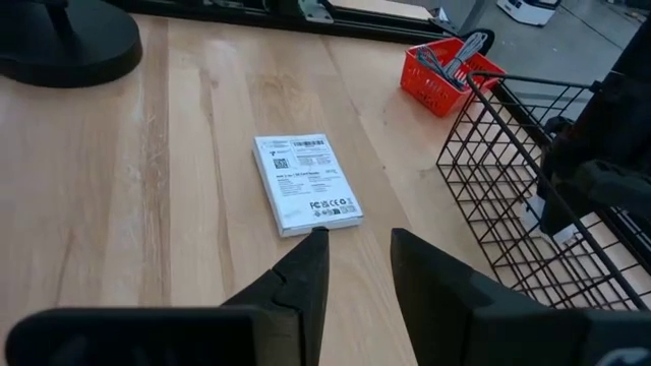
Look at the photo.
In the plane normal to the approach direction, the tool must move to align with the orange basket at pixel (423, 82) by 13 cm right and 2 cm up.
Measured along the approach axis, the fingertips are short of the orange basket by 42 cm.
